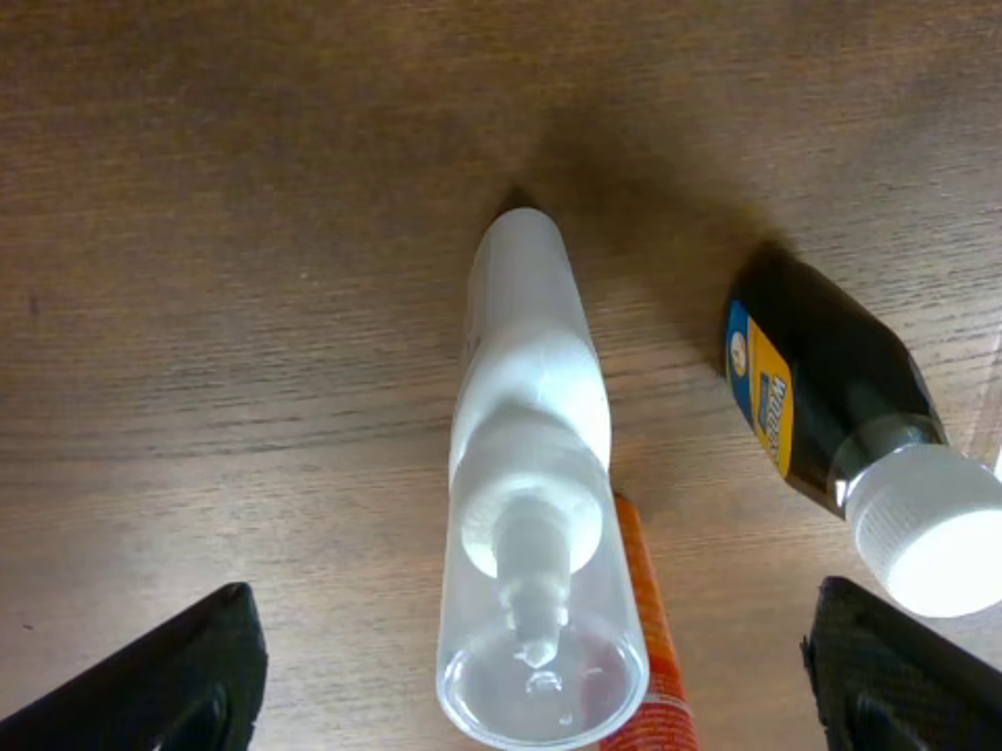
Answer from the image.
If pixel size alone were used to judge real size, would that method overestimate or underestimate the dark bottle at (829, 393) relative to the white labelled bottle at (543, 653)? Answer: underestimate
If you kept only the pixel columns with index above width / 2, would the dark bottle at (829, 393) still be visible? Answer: yes
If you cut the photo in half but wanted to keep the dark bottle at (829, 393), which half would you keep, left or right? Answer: right
